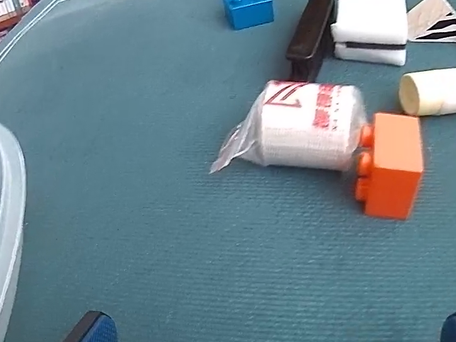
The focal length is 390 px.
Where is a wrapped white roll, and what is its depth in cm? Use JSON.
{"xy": [303, 125], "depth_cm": 15.2}
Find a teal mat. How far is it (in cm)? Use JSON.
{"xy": [259, 276], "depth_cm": 14.7}
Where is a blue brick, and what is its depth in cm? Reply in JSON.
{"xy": [249, 5], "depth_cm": 25.0}
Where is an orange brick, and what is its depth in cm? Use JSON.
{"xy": [392, 165], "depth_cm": 13.7}
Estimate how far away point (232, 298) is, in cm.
14.2
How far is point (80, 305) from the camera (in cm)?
14.2
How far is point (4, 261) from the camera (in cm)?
11.7
